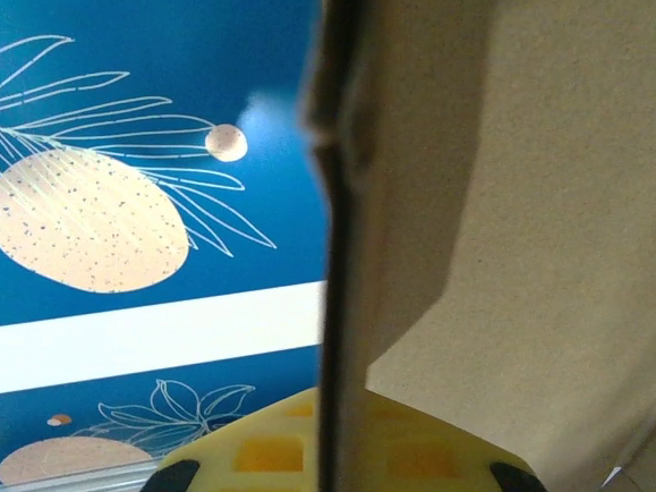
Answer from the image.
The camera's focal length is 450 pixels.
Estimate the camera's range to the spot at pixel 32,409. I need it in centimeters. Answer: Close to 60.2 cm.
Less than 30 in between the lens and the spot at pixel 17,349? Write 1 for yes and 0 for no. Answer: 1
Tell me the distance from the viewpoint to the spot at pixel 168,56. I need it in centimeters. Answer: The depth is 33.3 cm.
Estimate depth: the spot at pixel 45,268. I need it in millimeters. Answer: About 447 mm.
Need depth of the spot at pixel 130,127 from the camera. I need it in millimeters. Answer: The camera is 365 mm from the spot at pixel 130,127.
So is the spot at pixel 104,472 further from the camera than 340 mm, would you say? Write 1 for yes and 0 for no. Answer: 1
